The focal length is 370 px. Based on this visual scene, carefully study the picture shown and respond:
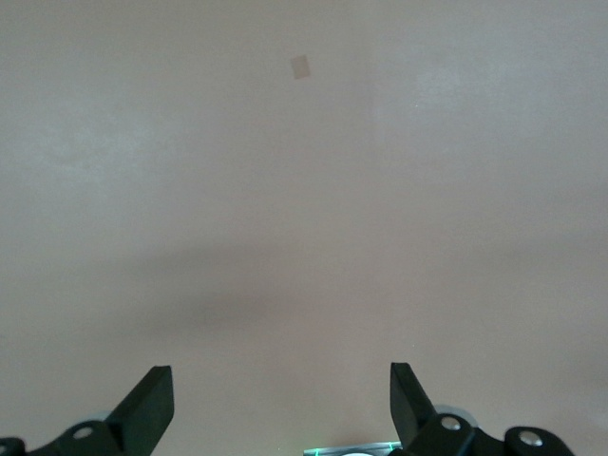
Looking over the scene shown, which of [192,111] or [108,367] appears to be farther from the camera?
[108,367]

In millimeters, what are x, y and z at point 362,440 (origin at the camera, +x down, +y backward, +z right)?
(369, -647, 98)

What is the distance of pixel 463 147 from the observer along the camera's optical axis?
54.4cm

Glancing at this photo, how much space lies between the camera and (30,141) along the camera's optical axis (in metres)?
0.564

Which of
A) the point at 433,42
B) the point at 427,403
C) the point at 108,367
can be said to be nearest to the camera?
the point at 427,403

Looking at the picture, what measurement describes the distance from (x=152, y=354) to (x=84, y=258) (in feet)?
0.645

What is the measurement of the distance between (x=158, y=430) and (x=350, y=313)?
0.487 metres

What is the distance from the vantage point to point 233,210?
575 mm

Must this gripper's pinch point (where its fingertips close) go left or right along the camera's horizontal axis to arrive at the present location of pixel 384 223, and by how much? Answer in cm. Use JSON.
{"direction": "right", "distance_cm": 13.0}

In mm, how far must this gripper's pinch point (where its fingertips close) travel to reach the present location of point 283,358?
482

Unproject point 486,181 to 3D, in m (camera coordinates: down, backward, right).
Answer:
(-0.076, -0.553, 0.271)

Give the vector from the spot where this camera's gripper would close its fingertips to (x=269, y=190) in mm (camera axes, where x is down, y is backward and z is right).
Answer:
(-126, -403, -47)

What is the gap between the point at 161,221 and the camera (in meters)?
0.582

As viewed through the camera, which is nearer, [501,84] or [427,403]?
[427,403]

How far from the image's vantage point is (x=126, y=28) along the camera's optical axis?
0.528 m

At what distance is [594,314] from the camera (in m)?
0.587

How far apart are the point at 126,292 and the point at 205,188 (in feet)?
0.730

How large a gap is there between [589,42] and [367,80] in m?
0.311

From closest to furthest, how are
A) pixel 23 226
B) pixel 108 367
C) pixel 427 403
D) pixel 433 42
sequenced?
pixel 427 403, pixel 433 42, pixel 23 226, pixel 108 367

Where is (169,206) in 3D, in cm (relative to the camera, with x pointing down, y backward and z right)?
(-4.0, -57.7, -21.6)

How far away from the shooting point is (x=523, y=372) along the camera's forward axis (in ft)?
2.004

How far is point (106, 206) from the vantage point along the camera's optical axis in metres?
0.581

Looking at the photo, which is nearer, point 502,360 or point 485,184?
point 485,184

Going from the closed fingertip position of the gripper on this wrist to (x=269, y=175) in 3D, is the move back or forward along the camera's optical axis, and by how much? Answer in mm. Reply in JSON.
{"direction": "forward", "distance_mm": 398}

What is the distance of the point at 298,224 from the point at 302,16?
0.299 metres

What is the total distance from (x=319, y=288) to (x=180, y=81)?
379 mm

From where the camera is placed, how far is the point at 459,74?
1.722 feet
